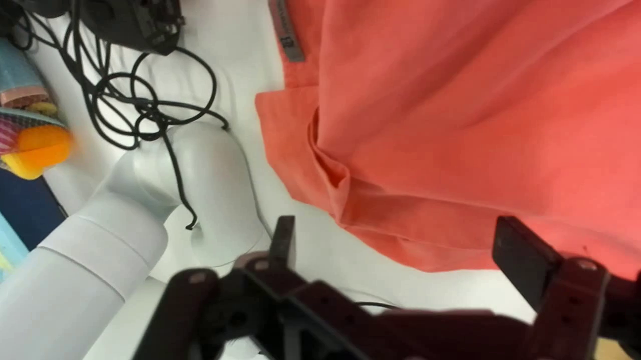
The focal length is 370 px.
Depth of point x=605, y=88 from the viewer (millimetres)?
I'd estimate 178 millimetres.
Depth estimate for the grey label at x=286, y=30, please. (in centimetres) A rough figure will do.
Roughly 24 centimetres from the viewpoint.
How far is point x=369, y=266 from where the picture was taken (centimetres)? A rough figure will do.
Point x=369, y=266 sits about 34 centimetres away.
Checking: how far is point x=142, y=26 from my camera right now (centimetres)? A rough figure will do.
24 centimetres from the camera.
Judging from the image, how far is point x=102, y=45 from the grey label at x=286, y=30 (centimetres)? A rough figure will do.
Around 19 centimetres, point to point.
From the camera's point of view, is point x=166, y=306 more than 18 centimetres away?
Nope.
